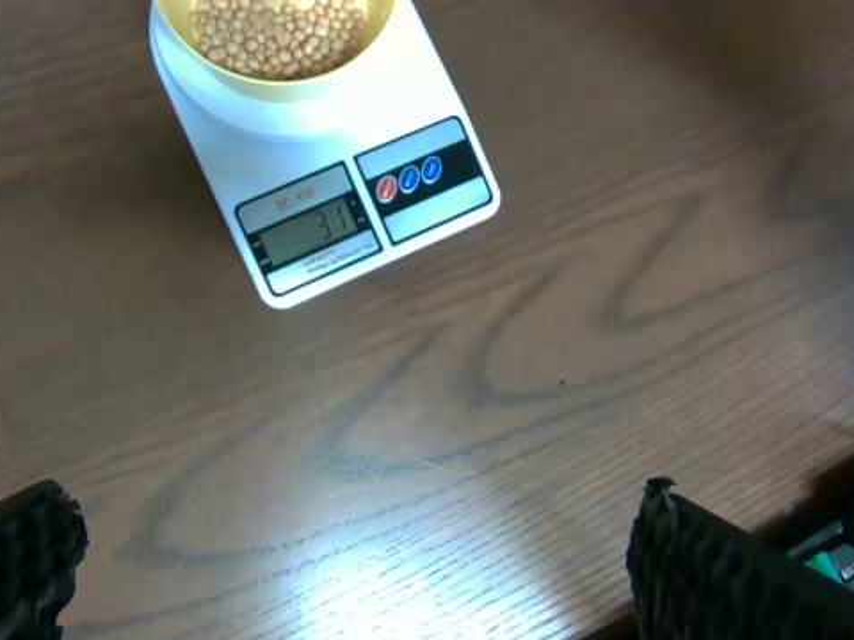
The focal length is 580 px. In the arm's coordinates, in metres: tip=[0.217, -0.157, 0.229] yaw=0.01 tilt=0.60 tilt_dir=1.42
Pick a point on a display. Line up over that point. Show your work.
Display: pixel (319, 228)
Spot straight below the gripper: (314, 437)
Error right in the picture: about -0.001 m
Error up in the picture: about 0.116 m
Picture right, in the arm's axes = (cos(yaw), sin(yaw)) = (cos(0.01), sin(0.01)) = (1.000, 0.010)
Picture up, in the arm's axes = (-sin(yaw), cos(yaw)) = (-0.010, 1.000)
Move = error right * picture right + error up * picture up = -0.001 * (1.000, 0.010) + 0.116 * (-0.010, 1.000) = (-0.002, 0.116) m
Target = tip + move = (0.217, -0.157) + (-0.002, 0.116) = (0.215, -0.041) m
Distance to move = sqrt((-0.002)^2 + 0.116^2) = 0.116 m
Lined up to begin with (within 0.02 m)? 0.116 >= 0.02, so no
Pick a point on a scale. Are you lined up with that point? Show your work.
Scale: pixel (347, 171)
Spot straight below the gripper: (314, 437)
Error right in the picture: about 0.014 m
Error up in the picture: about 0.149 m
Picture right, in the arm's axes = (cos(yaw), sin(yaw)) = (cos(0.01), sin(0.01)) = (1.000, 0.010)
Picture up, in the arm's axes = (-sin(yaw), cos(yaw)) = (-0.010, 1.000)
Move = error right * picture right + error up * picture up = 0.014 * (1.000, 0.010) + 0.149 * (-0.010, 1.000) = (0.013, 0.149) m
Target = tip + move = (0.217, -0.157) + (0.013, 0.149) = (0.230, -0.008) m
Distance to move = sqrt(0.013^2 + 0.149^2) = 0.150 m
Lined up (within 0.02 m)? 0.150 >= 0.02, so no
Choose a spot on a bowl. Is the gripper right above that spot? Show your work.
Bowl: pixel (269, 89)
Spot straight below the gripper: (314, 437)
Error right in the picture: about -0.027 m
Error up in the picture: about 0.164 m
Picture right, in the arm's axes = (cos(yaw), sin(yaw)) = (cos(0.01), sin(0.01)) = (1.000, 0.010)
Picture up, in the arm's axes = (-sin(yaw), cos(yaw)) = (-0.010, 1.000)
Move = error right * picture right + error up * picture up = -0.027 * (1.000, 0.010) + 0.164 * (-0.010, 1.000) = (-0.029, 0.164) m
Target = tip + move = (0.217, -0.157) + (-0.029, 0.164) = (0.188, 0.007) m
Distance to move = sqrt((-0.029)^2 + 0.164^2) = 0.167 m
Lined up (within 0.02 m)? 0.167 >= 0.02, so no
